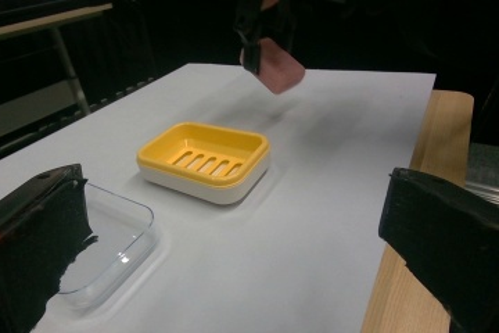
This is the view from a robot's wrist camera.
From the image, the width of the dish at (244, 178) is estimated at 13.6 cm.
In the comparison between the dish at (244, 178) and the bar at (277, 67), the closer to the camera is the dish.
